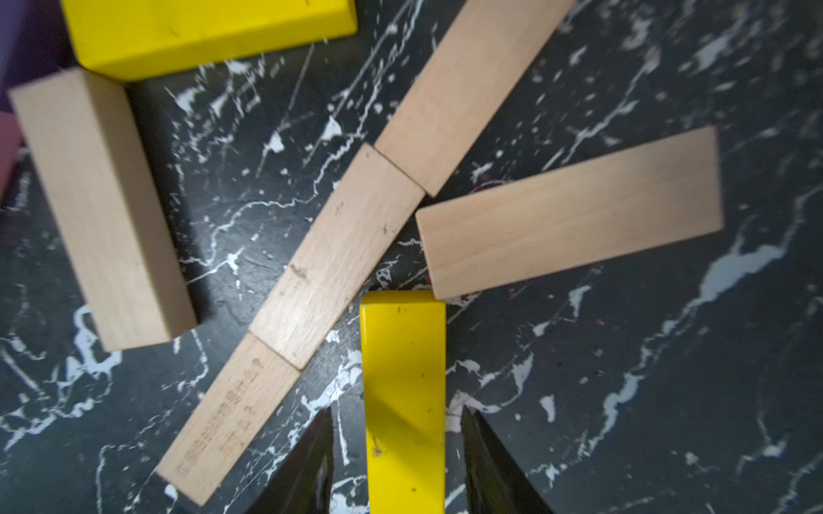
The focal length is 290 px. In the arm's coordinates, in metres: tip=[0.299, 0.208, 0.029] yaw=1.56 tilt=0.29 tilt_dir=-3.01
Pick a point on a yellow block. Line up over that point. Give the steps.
Yellow block: pixel (403, 356)
Going straight down, the gripper lands at: (401, 420)
Offset right in the image ~ 0.001 m
Offset up in the image ~ 0.021 m
Image right, in the arm's axes = (cos(yaw), sin(yaw)) = (cos(1.56), sin(1.56)) = (0.011, 1.000)
Image up, in the arm's axes = (-sin(yaw), cos(yaw)) = (-1.000, 0.011)
Move = offset right * image right + offset up * image up = 0.001 * (0.011, 1.000) + 0.021 * (-1.000, 0.011) = (-0.021, 0.001) m
Target = tip + move = (0.299, 0.208) + (-0.021, 0.001) = (0.278, 0.209) m
Distance to move = sqrt((-0.021)**2 + 0.001**2) = 0.021 m
Already lined up (within 0.02 m)? 0.021 >= 0.02, so no
